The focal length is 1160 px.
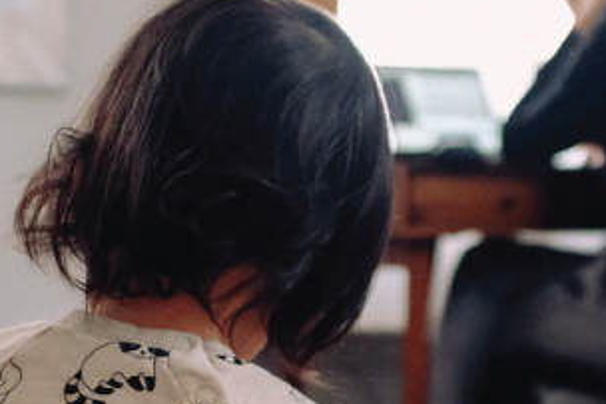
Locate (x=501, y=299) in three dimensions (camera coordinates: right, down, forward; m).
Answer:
(0.34, 0.17, 1.97)

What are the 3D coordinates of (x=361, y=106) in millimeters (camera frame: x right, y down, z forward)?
(36, -58, 708)

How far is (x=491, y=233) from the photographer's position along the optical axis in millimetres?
1974

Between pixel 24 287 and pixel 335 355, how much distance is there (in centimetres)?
63

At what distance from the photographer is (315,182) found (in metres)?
0.69

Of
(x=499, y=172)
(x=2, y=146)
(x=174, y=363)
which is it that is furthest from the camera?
(x=2, y=146)

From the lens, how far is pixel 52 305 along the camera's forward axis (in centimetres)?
237

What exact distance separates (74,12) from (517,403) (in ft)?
3.80

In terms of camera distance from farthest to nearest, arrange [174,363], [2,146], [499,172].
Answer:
[2,146]
[499,172]
[174,363]

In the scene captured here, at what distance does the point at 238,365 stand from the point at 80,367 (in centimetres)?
8

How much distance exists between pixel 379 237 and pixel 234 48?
156mm

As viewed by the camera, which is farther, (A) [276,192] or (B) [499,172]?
(B) [499,172]

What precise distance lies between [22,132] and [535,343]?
3.60 feet

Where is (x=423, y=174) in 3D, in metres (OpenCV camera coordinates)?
(0.20, -0.05, 1.89)

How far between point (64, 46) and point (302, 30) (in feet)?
5.63

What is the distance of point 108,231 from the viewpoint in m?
0.69

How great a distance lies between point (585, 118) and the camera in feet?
6.29

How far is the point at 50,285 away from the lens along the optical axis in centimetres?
236

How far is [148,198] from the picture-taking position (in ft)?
2.19

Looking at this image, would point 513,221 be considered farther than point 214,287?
Yes

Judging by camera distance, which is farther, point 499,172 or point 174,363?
point 499,172

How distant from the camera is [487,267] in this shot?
6.63 feet

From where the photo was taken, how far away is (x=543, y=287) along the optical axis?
6.32ft
